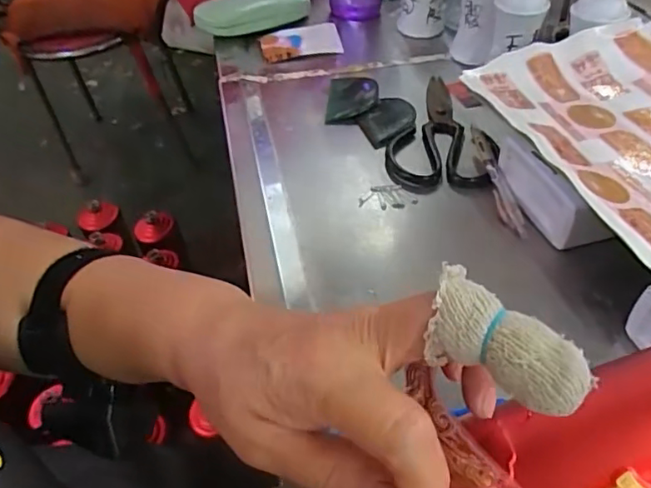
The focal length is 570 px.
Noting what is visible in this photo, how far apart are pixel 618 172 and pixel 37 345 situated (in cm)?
40.9

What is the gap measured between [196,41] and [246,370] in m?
1.99

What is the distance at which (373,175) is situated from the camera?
520mm

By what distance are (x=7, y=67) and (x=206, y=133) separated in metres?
0.80

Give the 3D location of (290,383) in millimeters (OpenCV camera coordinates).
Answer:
(-12, 49, 199)

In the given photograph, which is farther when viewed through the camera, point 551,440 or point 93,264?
point 93,264

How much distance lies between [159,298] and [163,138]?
5.068 feet

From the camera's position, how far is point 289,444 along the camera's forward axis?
0.21 m

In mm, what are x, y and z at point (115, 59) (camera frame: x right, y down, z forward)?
(-696, -611, 1926)

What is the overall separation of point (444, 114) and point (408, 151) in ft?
0.19

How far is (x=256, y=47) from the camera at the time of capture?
0.71 m

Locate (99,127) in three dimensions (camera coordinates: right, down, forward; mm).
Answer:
(-662, -339, 1697)

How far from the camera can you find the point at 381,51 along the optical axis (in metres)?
0.68

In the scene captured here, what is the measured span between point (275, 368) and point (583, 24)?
1.667ft

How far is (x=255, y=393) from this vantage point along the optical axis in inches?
8.14

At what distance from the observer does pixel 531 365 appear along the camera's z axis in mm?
173

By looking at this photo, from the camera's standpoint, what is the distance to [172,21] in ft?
6.73

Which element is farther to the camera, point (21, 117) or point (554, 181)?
point (21, 117)

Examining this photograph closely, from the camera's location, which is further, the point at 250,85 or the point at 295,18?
the point at 295,18

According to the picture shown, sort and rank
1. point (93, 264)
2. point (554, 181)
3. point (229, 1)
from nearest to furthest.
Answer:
point (93, 264), point (554, 181), point (229, 1)

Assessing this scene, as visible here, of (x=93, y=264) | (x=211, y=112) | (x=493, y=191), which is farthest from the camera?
(x=211, y=112)

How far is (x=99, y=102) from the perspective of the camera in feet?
6.06

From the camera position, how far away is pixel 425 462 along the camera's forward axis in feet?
0.58
